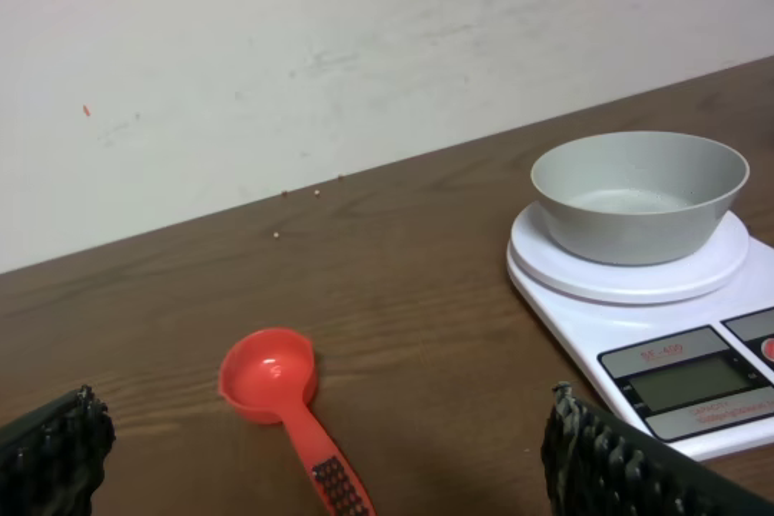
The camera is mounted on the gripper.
fingertip advance needed to reach the bowl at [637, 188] ... 26.2 cm.
end effector to the white scale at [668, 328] axial ... 14.9 cm.
fingertips to the red scoop ... 23.6 cm.
the white scale left-right relation to gripper ... Right.
lateral move to align with the bowl ... Right 22.9 cm.
